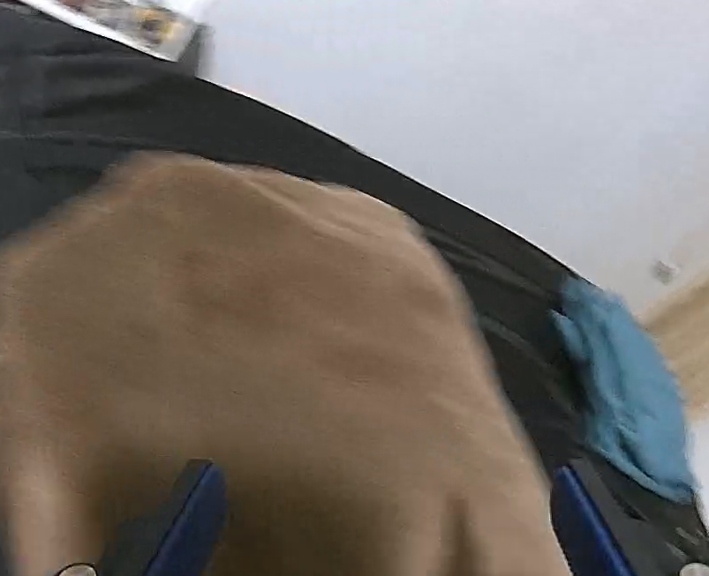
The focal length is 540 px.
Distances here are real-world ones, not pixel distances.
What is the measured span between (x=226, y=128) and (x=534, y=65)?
842 millimetres

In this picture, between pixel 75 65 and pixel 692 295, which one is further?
pixel 692 295

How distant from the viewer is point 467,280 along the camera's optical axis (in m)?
0.53

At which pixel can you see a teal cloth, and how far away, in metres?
(627,392), 0.558 metres

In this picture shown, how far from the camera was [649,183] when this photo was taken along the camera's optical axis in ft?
3.89

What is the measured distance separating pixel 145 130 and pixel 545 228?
115.0 centimetres

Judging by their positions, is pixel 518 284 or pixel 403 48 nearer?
pixel 518 284

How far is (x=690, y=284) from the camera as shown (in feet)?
4.51

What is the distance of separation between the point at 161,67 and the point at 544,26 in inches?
33.30

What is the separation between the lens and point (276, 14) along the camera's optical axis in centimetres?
95.1

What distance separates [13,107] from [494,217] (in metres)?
1.15

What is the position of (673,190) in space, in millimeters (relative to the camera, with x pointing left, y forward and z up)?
(-800, 1191, 262)

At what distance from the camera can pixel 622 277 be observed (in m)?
1.40

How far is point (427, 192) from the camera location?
59.2 cm

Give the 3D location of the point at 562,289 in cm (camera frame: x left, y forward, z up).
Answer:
(-29.6, 73.4, 0.0)

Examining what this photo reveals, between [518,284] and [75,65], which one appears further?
[518,284]

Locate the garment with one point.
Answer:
[240, 429]

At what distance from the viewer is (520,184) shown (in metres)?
1.22

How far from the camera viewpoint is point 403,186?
55.2 cm
